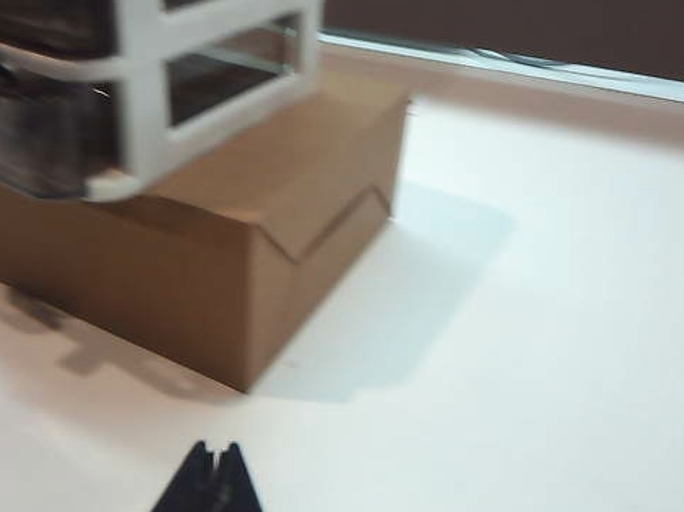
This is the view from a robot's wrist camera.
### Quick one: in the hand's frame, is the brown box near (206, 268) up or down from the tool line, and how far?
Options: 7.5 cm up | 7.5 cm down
7.5 cm down

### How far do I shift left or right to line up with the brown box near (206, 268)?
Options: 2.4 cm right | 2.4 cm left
2.4 cm left

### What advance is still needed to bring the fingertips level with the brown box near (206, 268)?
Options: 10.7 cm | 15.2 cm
15.2 cm

